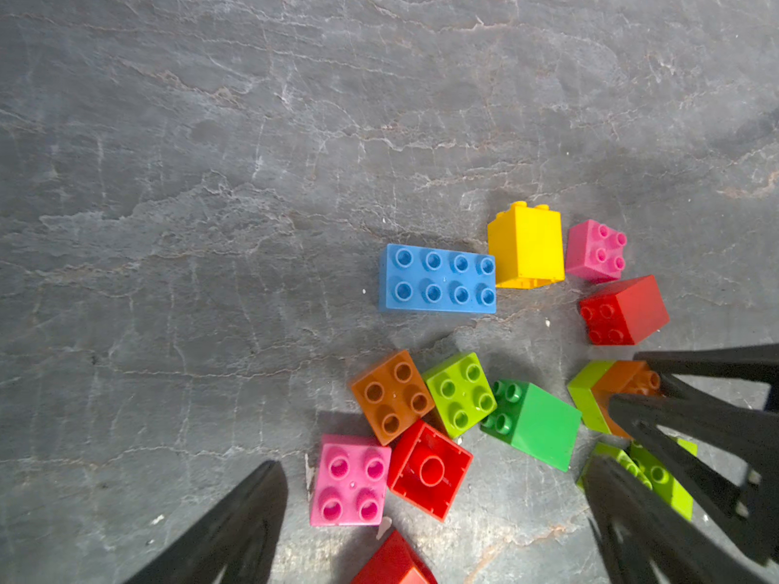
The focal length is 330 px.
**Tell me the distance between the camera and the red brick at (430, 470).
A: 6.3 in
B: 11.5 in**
A

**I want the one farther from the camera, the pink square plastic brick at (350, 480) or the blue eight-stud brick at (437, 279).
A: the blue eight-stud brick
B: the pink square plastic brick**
A

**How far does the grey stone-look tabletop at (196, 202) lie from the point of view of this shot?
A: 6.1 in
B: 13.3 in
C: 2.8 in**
A

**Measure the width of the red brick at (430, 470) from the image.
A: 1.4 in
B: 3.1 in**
A

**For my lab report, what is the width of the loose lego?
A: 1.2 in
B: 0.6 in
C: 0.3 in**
A

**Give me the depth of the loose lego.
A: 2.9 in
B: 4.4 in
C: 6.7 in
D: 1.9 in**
C

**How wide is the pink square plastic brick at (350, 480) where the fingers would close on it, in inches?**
1.3 in.

